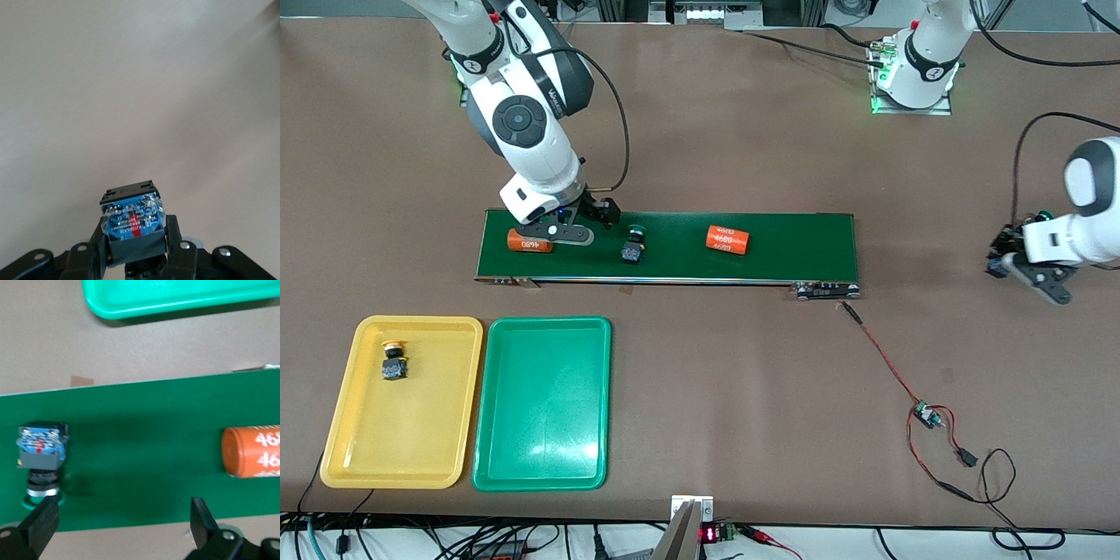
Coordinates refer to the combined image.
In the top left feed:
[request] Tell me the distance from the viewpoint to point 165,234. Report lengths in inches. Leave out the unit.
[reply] 5.2
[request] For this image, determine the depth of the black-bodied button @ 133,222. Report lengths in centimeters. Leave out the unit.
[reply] 12.9
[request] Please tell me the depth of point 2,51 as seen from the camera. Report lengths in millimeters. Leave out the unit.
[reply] 217
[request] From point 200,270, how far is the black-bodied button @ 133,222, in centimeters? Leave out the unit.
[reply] 4.4
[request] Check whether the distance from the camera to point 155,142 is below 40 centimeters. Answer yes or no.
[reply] yes
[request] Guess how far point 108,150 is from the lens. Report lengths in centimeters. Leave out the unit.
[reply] 24.6
